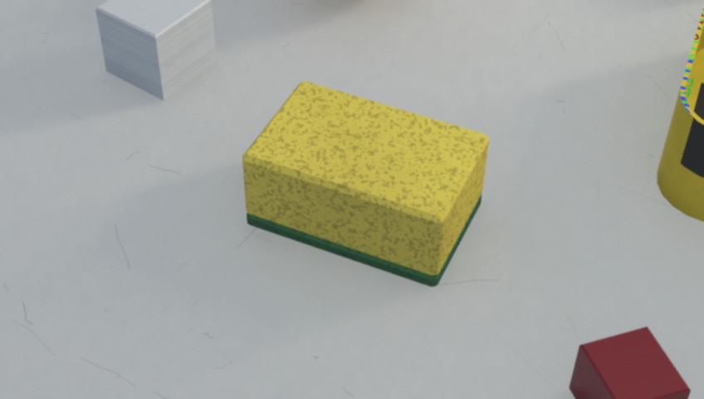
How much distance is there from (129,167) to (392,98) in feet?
0.432

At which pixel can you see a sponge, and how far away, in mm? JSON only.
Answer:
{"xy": [365, 181], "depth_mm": 448}

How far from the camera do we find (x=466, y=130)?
47.2 cm

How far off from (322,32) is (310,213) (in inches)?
6.15

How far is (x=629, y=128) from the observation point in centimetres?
53.6

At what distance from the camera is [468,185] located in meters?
0.459

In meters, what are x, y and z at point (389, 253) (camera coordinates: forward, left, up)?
(0.458, -0.015, -0.022)

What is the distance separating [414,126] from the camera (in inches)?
18.61

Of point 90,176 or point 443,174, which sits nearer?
point 443,174

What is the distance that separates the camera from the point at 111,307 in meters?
0.452

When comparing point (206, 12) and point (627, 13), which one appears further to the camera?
point (627, 13)

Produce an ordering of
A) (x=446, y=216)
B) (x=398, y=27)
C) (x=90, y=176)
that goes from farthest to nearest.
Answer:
1. (x=398, y=27)
2. (x=90, y=176)
3. (x=446, y=216)

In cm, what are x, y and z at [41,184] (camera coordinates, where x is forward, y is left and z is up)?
(50.3, 13.9, 0.7)

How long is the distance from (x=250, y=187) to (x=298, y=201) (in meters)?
0.022

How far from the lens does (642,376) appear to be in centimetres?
39.6

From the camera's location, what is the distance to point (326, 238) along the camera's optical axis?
18.46 inches

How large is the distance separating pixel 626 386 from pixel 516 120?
0.180 meters

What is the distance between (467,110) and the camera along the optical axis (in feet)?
1.784
